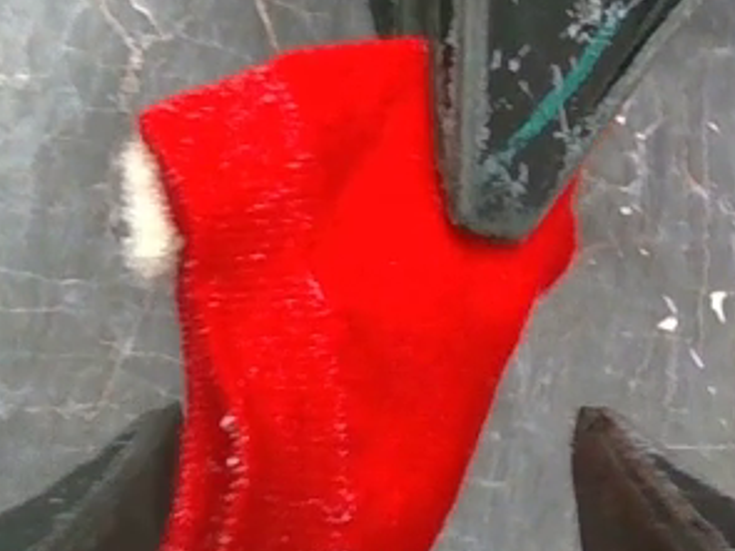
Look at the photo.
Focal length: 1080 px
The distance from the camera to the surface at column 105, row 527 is 102 mm.
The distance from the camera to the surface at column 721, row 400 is 381 mm.
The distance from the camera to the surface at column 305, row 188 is 119 mm.
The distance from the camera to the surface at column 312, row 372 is 117 mm.
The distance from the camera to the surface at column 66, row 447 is 276 mm.
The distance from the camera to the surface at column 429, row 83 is 136 mm.
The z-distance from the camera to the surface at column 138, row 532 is 115 mm.
